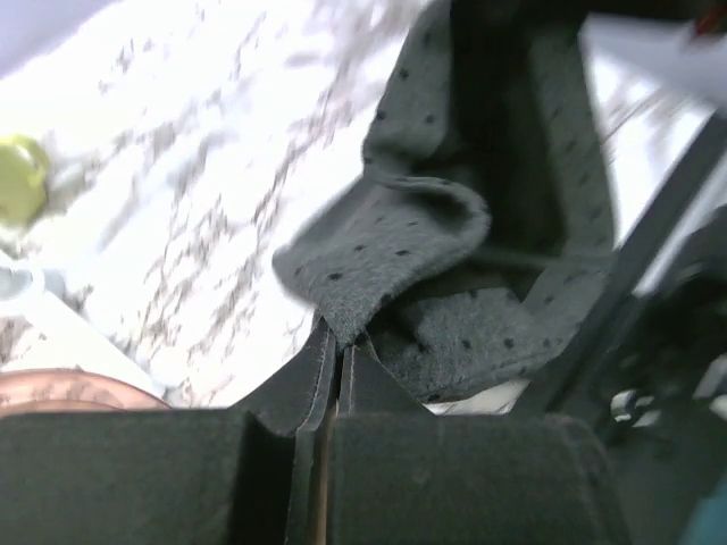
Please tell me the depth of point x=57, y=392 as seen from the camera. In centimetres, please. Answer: The camera is 28.9 centimetres from point x=57, y=392.
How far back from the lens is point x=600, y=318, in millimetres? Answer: The camera is 400 millimetres from point x=600, y=318.
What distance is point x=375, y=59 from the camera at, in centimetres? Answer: It's roughly 53.8 centimetres from the lens.
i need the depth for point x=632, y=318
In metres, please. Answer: 0.397 metres.
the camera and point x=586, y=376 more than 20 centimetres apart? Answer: Yes.
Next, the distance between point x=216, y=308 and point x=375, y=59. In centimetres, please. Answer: About 35.1 centimetres apart.
